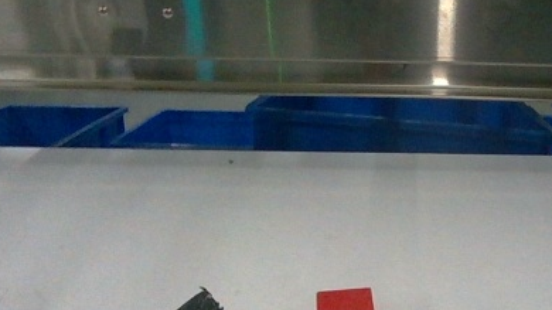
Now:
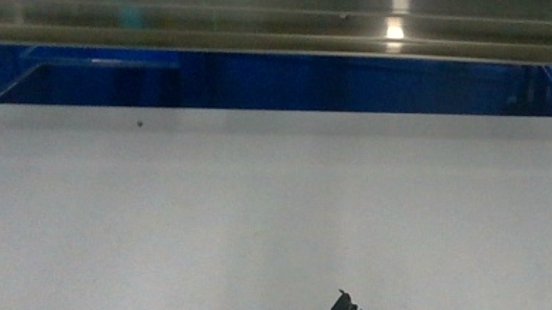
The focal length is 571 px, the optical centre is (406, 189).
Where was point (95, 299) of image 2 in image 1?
[200, 281]
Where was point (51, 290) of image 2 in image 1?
[165, 274]
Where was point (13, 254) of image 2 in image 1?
[134, 250]
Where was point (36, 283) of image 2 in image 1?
[153, 270]
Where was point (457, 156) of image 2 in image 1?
[500, 184]
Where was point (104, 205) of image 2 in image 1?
[204, 217]
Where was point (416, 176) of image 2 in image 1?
[464, 198]
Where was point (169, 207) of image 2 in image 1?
[257, 219]
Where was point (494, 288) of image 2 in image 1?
[535, 278]
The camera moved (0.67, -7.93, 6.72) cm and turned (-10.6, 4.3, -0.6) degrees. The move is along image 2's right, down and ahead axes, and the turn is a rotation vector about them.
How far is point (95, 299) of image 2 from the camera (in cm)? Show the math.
In image 1: (200, 281)
Lens distortion: small
Without the rotation = (200, 281) rotated by (10.6, -4.3, 0.6) degrees = (153, 173)
Parallax in y = 173 − 299 = -126 px
Pixels from centre = 173 − 189 = -16 px
Depth = (focal length × move down − pixels from centre × move ahead) / parallax = (571 × (-7.93) − (-16) × 6.72) / (-126) = (-4528.03 − (-107.52)) / (-126) = -4420.51 / (-126) = 35.1 cm
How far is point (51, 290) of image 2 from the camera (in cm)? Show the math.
In image 1: (165, 274)
Lens distortion: small
Without the rotation = (165, 274) rotated by (10.6, -4.3, 0.6) degrees = (115, 166)
Parallax in y = 166 − 290 = -124 px
Pixels from centre = 166 − 189 = -23 px
Depth = (focal length × move down − pixels from centre × move ahead) / parallax = (571 × (-7.93) − (-23) × 6.72) / (-124) = (-4528.03 − (-154.56)) / (-124) = -4373.47 / (-124) = 35.3 cm
